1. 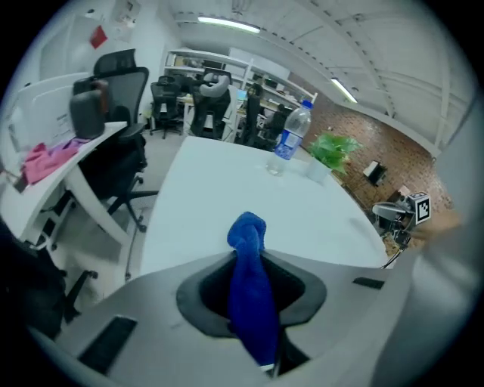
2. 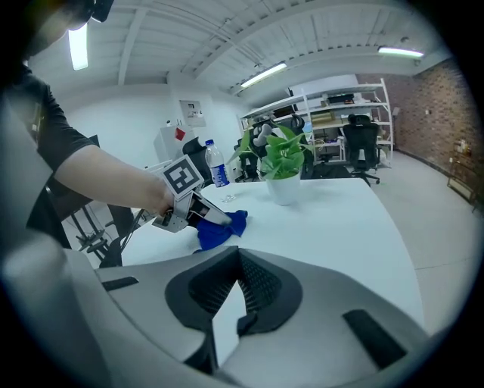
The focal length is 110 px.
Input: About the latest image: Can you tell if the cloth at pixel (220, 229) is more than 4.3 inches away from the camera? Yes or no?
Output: yes
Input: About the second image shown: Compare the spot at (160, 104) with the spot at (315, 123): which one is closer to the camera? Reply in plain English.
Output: Of the spot at (315, 123) and the spot at (160, 104), the one nearer the lens is the spot at (160, 104).
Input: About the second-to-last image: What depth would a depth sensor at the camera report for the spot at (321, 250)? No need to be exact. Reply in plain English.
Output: From where the picture was taken, the spot at (321, 250) is about 8 inches away.
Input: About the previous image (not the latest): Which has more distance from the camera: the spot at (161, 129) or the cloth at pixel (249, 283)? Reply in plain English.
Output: Of the cloth at pixel (249, 283) and the spot at (161, 129), the one sitting further away is the spot at (161, 129).
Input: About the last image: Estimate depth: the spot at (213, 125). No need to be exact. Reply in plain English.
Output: From where the picture was taken, the spot at (213, 125) is about 95 inches away.
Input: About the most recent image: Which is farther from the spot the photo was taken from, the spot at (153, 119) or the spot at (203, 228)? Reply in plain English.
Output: Between the spot at (153, 119) and the spot at (203, 228), the greater distance from the camera belongs to the spot at (153, 119).
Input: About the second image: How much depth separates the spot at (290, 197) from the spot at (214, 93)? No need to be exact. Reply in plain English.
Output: Along the depth axis, the spot at (214, 93) lies beyond the spot at (290, 197) by 82 inches.
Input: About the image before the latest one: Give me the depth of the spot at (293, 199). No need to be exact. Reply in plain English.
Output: The picture puts the spot at (293, 199) at a depth of 12 inches.
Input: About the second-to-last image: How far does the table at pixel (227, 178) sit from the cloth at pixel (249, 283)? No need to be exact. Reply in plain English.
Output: distance from the cloth at pixel (249, 283) to the table at pixel (227, 178) is roughly 9 inches
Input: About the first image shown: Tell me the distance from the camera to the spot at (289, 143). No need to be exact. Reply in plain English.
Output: The distance between the lens and the spot at (289, 143) is 12 inches.
